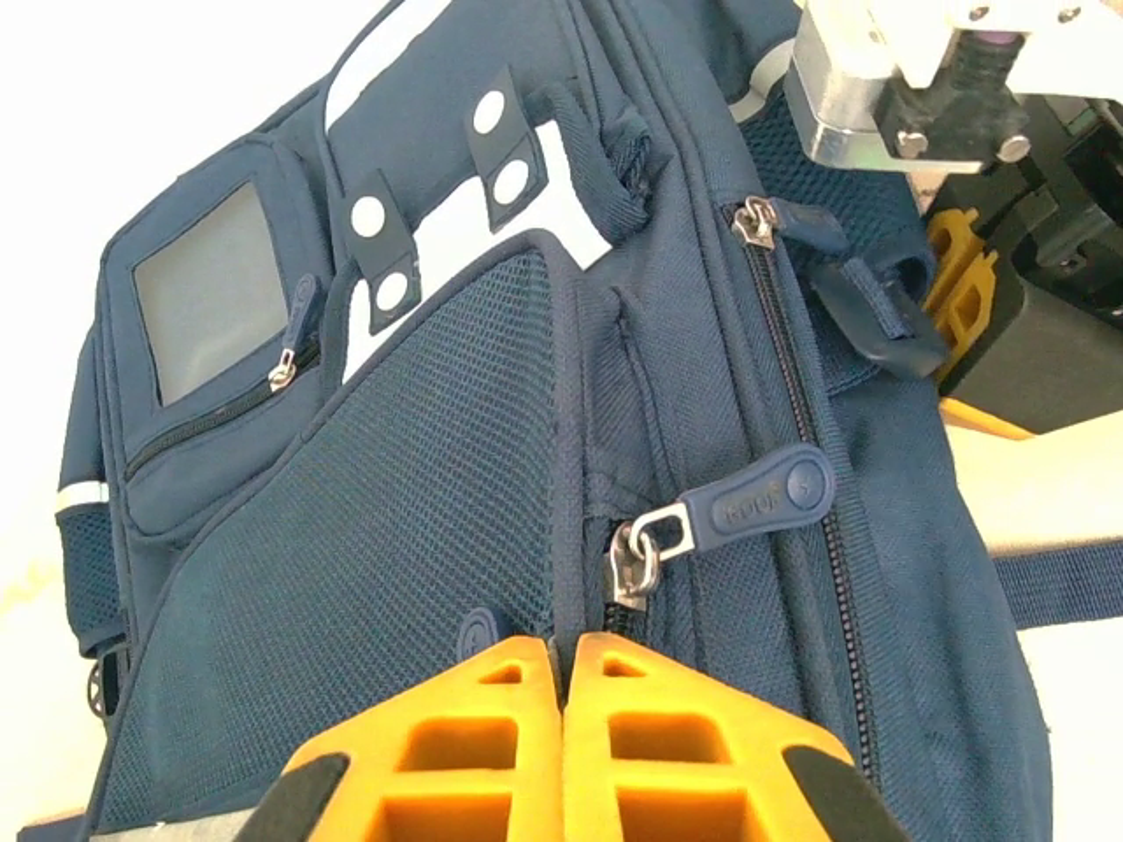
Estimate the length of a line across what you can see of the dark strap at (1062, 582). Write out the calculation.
True size ≈ 2.4 cm
Endpoints: (1058, 549), (1068, 622)
Size in pixels = √((1068 − 1058)² + (622 − 549)²) = 74 px
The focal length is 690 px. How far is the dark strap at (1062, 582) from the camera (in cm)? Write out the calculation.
Depth = focal length × true size / size in pixels = 690 × 2.4 / 74 = 22.4 cm
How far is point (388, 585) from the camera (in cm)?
14.2
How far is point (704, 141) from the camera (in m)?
0.15
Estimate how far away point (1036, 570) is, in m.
0.23
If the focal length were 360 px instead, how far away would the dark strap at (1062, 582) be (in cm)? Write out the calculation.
Depth = focal length × true size / size in pixels = 360 × 2.4 / 74 = 11.7 cm
